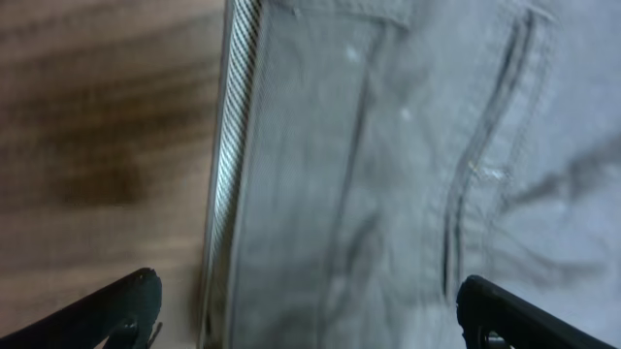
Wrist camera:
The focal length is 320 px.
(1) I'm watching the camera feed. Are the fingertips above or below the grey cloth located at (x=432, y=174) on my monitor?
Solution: below
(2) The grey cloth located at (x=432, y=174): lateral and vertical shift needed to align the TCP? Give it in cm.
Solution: 6.0cm to the right, then 0.4cm up
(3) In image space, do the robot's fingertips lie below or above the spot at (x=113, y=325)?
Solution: above
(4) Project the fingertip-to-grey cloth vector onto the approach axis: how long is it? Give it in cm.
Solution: about 7.0cm
